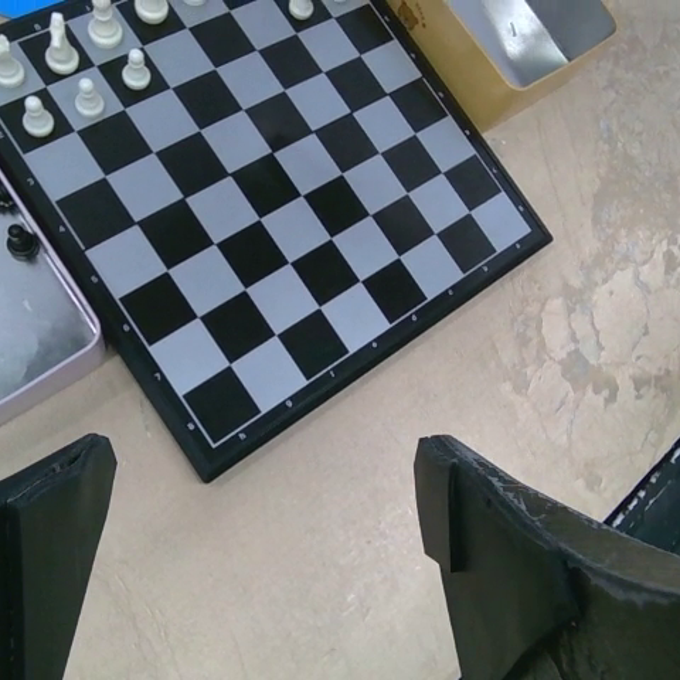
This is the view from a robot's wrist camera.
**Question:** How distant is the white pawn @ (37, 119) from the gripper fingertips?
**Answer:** approximately 27.7cm

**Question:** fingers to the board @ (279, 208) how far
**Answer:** approximately 24.2cm

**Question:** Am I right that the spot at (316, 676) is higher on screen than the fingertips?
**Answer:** no

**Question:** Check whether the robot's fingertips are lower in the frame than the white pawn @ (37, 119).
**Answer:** yes

